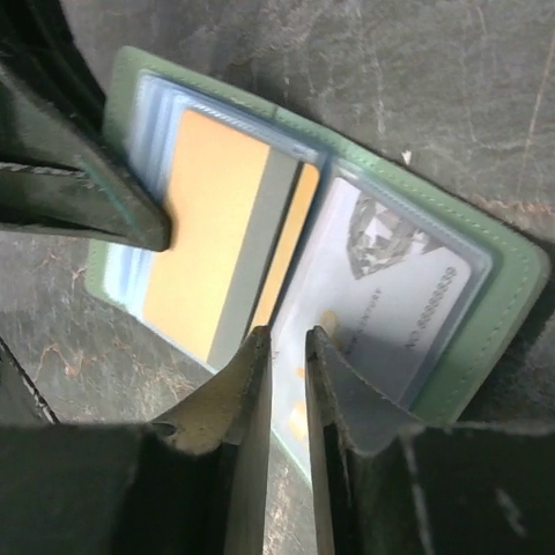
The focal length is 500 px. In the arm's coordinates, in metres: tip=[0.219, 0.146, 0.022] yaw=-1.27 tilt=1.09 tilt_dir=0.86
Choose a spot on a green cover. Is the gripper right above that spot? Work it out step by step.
Green cover: pixel (518, 274)
Spot straight below the gripper: (329, 329)
Offset right in the picture ≈ 0.063 m
Offset up in the picture ≈ 0.019 m
Picture right, in the arm's axes = (cos(yaw), sin(yaw)) = (cos(-1.27), sin(-1.27)) = (0.296, -0.955)
Picture up, in the arm's axes = (-sin(yaw), cos(yaw)) = (0.955, 0.296)
Move = offset right × picture right + offset up × picture up = 0.063 × (0.296, -0.955) + 0.019 × (0.955, 0.296) = (0.037, -0.055) m
Goal = tip + move = (0.219, 0.146) + (0.037, -0.055) = (0.256, 0.091) m
Distance to move = √(0.037² + (-0.055)²) = 0.066 m
Lined up (within 0.02 m)? 0.066 ≥ 0.02, so no
